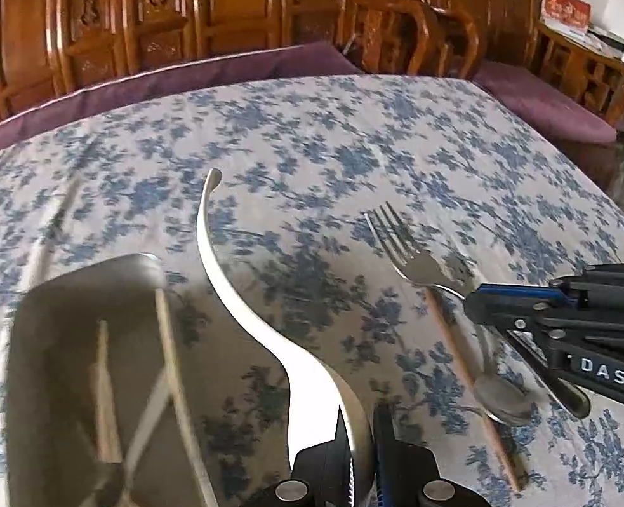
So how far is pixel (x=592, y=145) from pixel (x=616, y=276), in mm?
Around 1083 mm
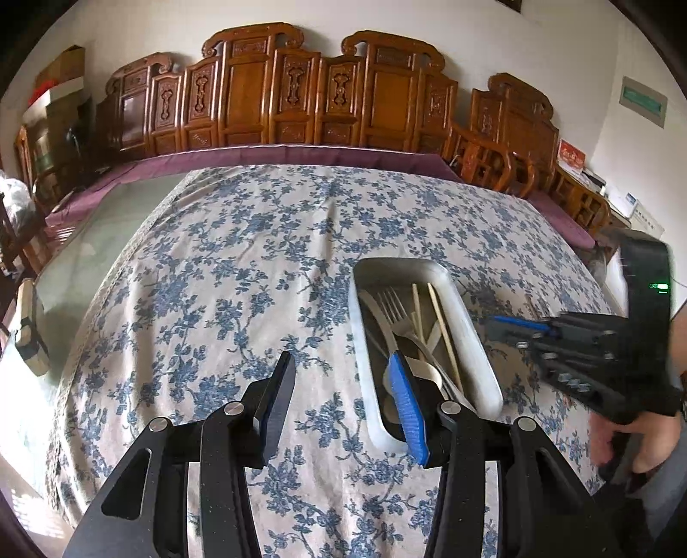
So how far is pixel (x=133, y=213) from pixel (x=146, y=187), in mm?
Around 151 mm
